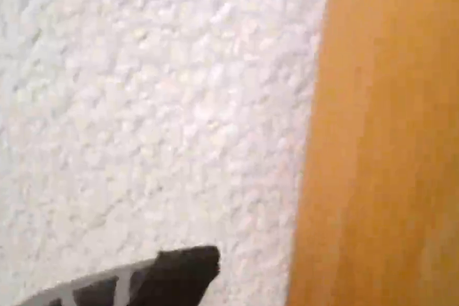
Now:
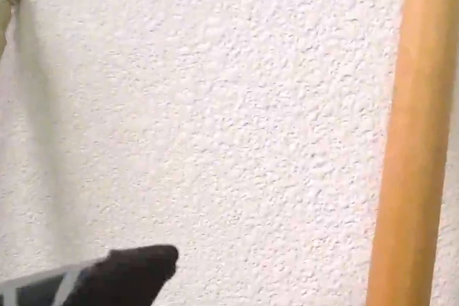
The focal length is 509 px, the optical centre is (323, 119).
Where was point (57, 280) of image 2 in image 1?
on the gripper
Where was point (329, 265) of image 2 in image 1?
out of view
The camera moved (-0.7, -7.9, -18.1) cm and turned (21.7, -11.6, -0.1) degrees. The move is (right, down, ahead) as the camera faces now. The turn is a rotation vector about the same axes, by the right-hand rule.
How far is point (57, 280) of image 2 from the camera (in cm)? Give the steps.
In image 1: it moves with the camera, so can't triangulate
Depth ~ 8.6 cm
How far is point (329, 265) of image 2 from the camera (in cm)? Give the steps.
In image 1: out of view, so can't triangulate
Depth ~ 30.7 cm
